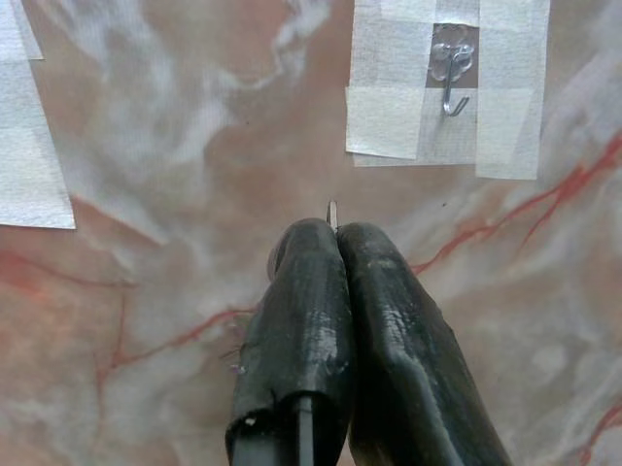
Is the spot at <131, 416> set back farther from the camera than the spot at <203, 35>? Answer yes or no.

Yes

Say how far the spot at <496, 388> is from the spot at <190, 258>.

~20.7 cm

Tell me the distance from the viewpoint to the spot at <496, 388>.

~24.8 cm

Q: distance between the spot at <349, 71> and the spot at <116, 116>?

~10.0 cm

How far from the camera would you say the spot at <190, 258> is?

~18.5 cm

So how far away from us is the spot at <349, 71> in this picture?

~17.1 cm

